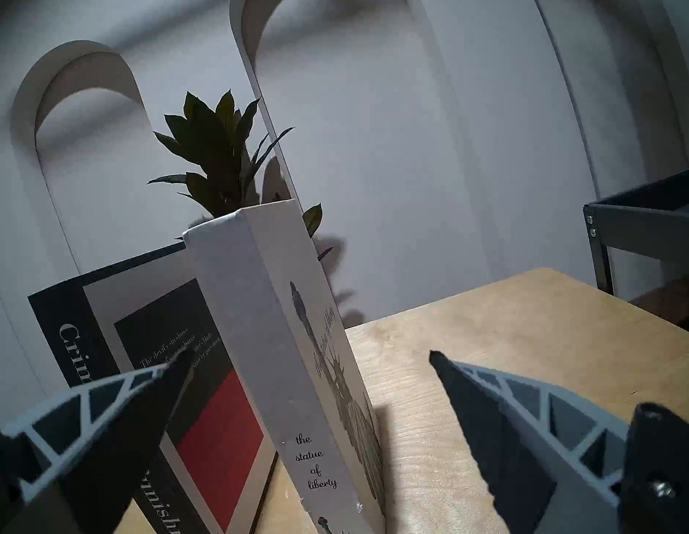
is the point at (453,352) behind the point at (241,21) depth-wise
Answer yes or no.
No
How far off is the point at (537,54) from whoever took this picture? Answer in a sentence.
In this image, the depth of the point at (537,54) is roughly 4.6 feet.
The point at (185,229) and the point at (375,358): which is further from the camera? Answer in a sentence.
As for the point at (185,229) and the point at (375,358), the farther away is the point at (185,229).
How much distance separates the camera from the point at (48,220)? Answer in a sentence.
The point at (48,220) appears at a camera distance of 5.4 feet.
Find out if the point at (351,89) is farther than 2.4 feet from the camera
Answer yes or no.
Yes
